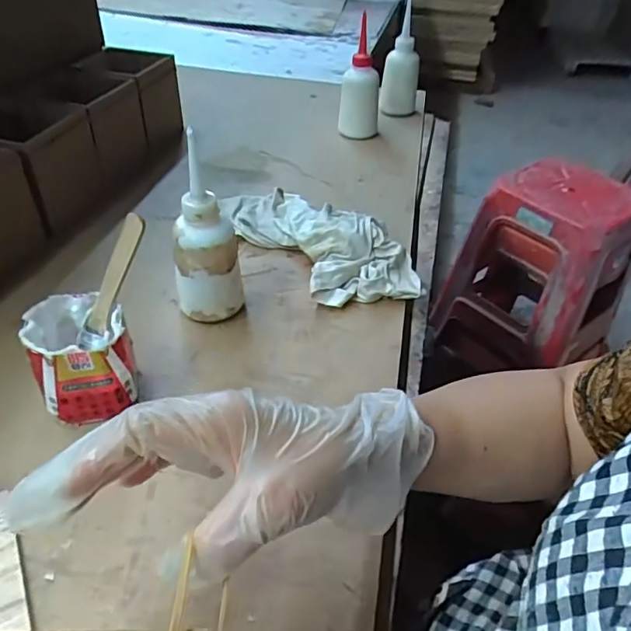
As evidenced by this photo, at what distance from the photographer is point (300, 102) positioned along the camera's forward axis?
1.00 m

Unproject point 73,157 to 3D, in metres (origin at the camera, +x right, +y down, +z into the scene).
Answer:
(-0.278, -0.181, 0.610)

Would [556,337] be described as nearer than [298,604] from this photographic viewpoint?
No

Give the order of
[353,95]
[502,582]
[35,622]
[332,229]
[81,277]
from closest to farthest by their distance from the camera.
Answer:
[35,622] → [502,582] → [81,277] → [332,229] → [353,95]

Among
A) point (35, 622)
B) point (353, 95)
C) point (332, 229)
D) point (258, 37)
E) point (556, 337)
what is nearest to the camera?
point (35, 622)

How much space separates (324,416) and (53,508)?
128 millimetres

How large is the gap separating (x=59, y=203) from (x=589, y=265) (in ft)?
3.22

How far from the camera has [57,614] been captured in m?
0.31

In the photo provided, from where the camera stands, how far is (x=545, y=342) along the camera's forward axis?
1.21m

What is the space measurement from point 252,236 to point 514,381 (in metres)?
0.34

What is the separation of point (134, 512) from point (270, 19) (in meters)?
1.75

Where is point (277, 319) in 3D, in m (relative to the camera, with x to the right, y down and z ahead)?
(-0.037, 0.004, 0.517)

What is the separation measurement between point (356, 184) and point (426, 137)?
0.704 feet

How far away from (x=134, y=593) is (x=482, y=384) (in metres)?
0.26

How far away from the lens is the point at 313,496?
23.9 centimetres

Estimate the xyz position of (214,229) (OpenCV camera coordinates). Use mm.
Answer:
(-85, -73, 451)

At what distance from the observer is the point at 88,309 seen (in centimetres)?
40.8

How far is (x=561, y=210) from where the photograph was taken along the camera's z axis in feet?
3.67

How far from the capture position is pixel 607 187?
1.21 meters

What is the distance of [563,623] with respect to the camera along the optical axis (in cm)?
20.8

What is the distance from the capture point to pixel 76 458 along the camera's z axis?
226 millimetres

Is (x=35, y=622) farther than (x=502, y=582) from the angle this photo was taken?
No

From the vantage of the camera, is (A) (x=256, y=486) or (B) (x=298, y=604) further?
(B) (x=298, y=604)
